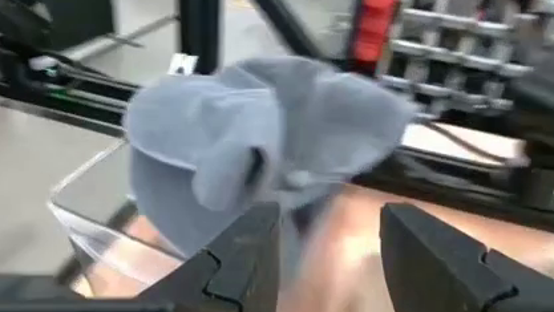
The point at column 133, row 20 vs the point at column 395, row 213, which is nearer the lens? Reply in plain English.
The point at column 395, row 213, I think.

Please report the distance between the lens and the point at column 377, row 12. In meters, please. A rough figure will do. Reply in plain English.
It's about 2.0 m away.

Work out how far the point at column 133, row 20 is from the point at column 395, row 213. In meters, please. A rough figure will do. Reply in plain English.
3.0 m or so.

